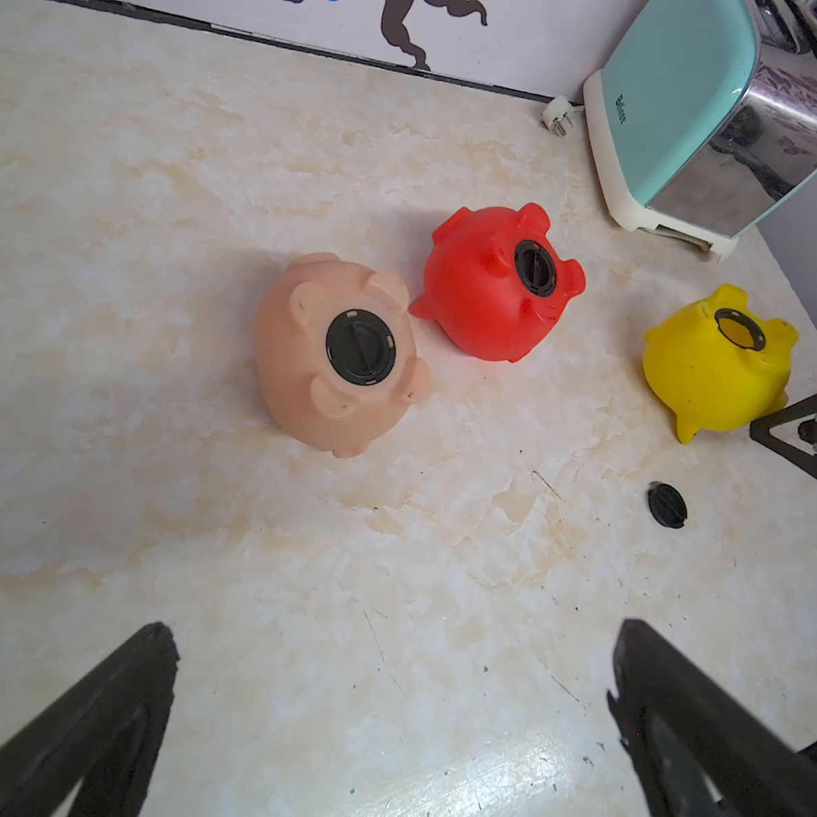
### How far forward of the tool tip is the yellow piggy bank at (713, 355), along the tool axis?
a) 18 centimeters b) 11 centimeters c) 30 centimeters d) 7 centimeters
c

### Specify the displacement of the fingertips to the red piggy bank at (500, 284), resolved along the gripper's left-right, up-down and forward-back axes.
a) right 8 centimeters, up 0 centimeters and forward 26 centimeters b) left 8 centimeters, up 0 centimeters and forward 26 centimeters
a

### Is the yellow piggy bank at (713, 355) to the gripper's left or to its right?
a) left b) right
b

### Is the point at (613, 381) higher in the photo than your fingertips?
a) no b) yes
b

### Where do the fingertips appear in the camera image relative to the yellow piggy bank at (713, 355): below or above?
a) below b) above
a

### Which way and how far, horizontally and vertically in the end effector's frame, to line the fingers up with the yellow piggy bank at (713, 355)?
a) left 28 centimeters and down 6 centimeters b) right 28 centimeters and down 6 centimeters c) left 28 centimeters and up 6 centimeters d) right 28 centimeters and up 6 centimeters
b

